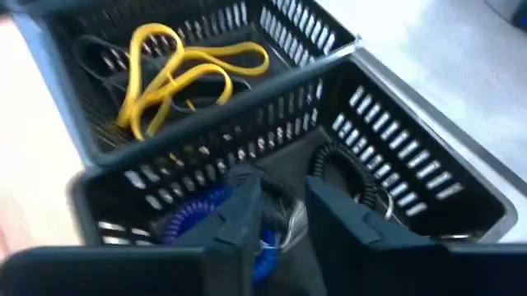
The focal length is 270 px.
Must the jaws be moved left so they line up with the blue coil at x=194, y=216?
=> yes
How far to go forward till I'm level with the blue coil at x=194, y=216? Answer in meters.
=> 0.040 meters forward.
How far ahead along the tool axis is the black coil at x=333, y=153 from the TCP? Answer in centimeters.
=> Around 7.1 centimeters to go.
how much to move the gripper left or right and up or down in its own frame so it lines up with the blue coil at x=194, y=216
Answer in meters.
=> It's 0.051 meters to the left and 0.039 meters down in the gripper's frame.
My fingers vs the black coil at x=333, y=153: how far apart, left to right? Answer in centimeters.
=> My estimate is 3.7 centimeters to the right.
